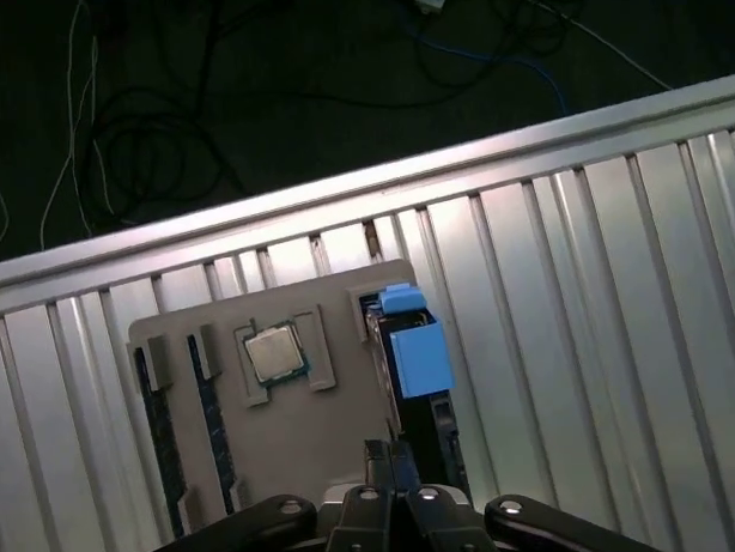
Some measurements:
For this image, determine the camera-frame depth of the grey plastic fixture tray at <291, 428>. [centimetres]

about 33cm

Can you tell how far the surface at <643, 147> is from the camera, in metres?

about 0.35m

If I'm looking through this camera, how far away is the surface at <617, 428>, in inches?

about 14in

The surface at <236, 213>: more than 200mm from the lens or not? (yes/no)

yes

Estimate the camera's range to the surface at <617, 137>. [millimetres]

about 348mm

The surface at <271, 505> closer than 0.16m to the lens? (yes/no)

yes

